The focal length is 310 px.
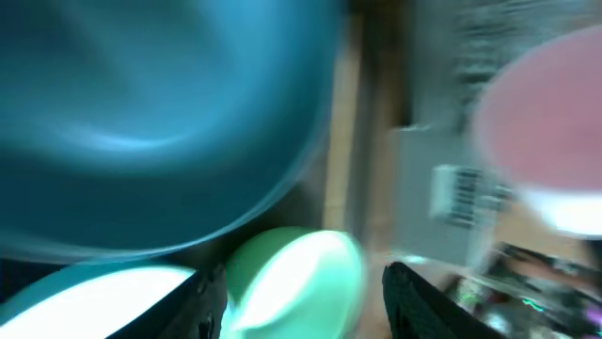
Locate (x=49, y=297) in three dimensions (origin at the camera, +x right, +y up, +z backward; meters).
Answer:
(-0.107, -0.054, -0.128)

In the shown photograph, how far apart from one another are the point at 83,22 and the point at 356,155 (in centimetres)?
22.5

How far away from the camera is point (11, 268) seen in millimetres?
140

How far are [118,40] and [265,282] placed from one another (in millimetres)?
192

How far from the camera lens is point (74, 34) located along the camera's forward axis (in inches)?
5.52

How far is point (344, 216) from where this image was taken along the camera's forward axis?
29.9 centimetres

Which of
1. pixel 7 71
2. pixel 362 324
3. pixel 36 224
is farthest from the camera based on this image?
pixel 362 324

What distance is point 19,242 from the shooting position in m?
0.10

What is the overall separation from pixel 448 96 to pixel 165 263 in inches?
11.53

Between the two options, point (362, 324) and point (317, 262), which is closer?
point (317, 262)

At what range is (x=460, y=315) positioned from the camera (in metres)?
0.06

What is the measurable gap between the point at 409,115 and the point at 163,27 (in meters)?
0.27

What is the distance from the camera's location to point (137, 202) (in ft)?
0.49

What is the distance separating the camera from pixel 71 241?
110 mm

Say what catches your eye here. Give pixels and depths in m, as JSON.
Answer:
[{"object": "dark blue plate", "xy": [142, 113], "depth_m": 0.165}]

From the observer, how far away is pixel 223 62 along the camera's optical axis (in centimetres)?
18.9

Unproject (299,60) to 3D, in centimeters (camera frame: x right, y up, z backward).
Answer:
(-0.2, 7.2, -20.1)
